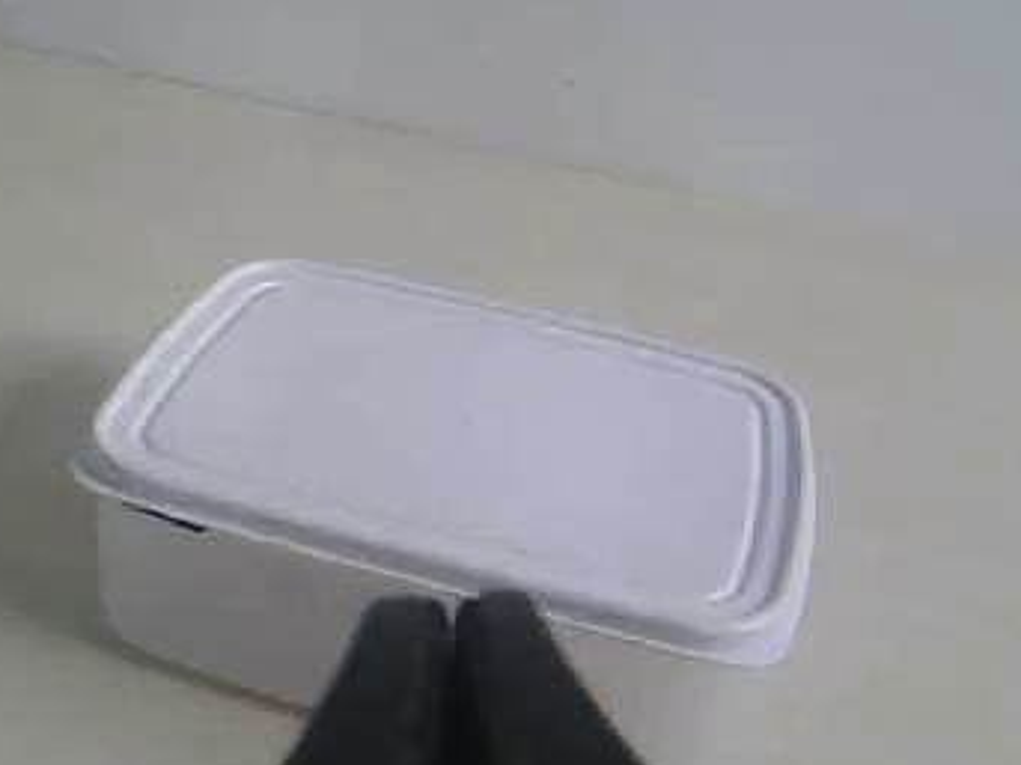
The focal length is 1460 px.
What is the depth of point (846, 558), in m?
0.477
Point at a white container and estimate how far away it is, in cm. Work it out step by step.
Pixel: (334, 442)
Edges: (90, 435), (805, 593)
Apparent size = √((805 - 90)² + (593 - 435)²) = 732 px
True size ≈ 17.9 cm
Distance from the camera = focal length · true size / apparent size = 1460 · 17.9 / 732 = 35.7 cm
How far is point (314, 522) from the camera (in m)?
0.350
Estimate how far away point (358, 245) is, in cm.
62.7
